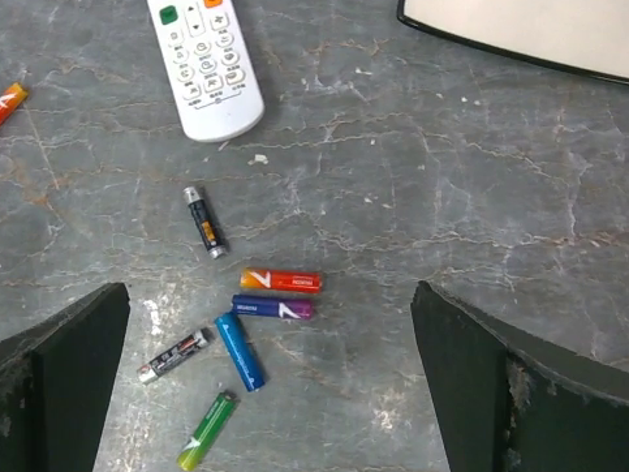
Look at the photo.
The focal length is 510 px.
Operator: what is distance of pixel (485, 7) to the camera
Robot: Estimated at 27.9 cm.
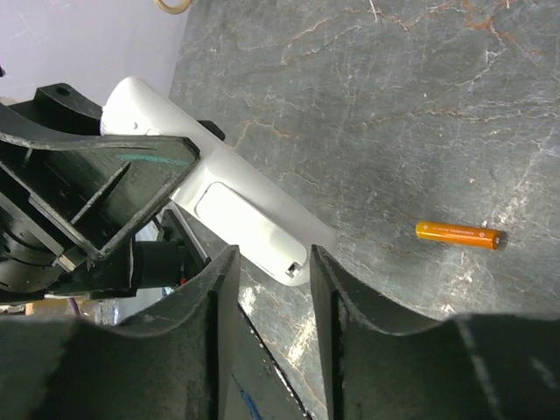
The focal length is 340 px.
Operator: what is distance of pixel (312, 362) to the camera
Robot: Estimated at 27.8 cm.
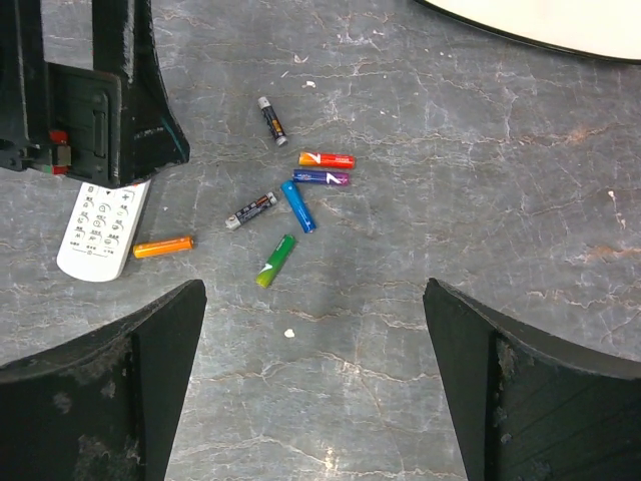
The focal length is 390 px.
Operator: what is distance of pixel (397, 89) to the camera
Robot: Estimated at 32.9 cm.
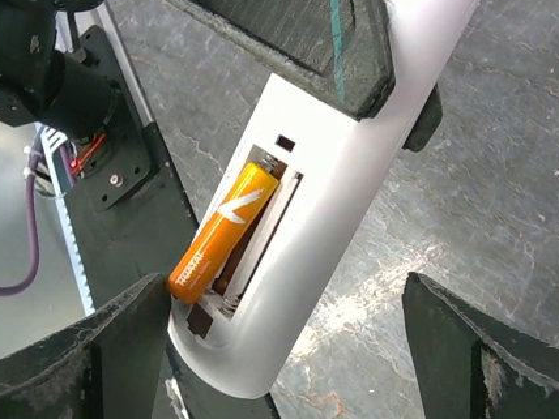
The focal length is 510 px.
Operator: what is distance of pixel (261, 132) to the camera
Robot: Estimated at 14.1 cm.
